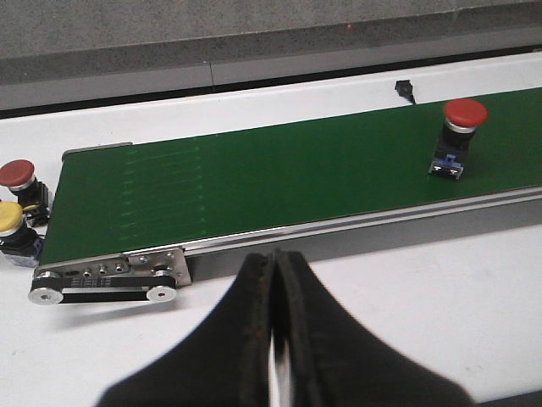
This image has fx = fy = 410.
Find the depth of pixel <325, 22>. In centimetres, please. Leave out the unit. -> 59.7
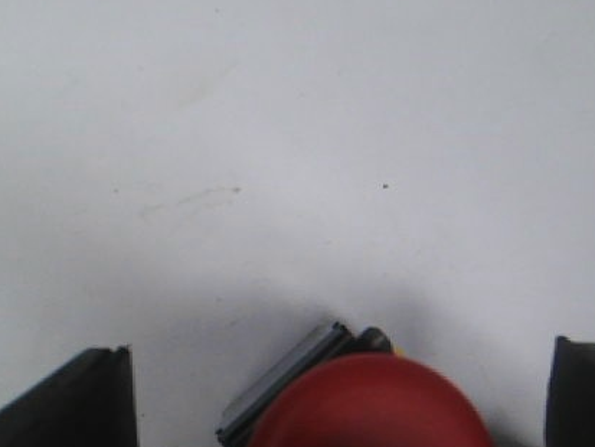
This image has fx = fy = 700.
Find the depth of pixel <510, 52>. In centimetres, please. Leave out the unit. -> 19.2
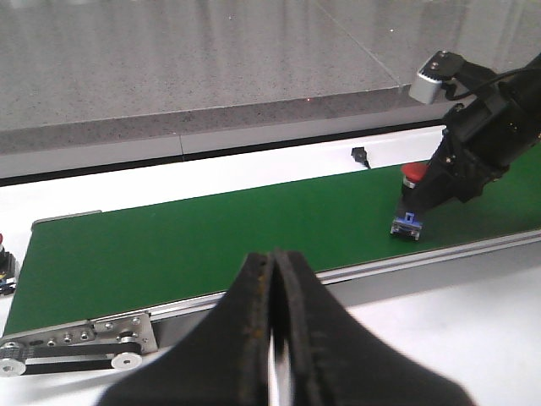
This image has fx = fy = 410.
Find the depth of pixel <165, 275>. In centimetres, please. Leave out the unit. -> 42.5
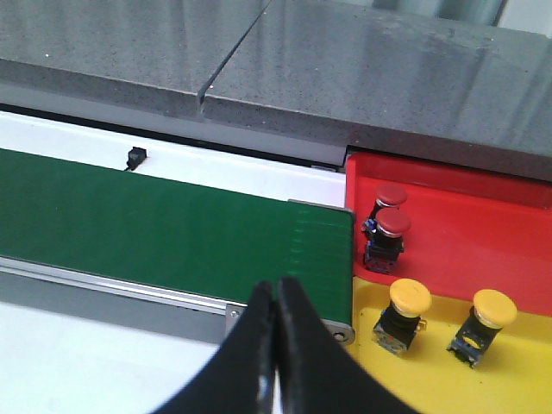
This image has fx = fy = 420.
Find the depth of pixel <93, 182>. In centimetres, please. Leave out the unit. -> 47.3
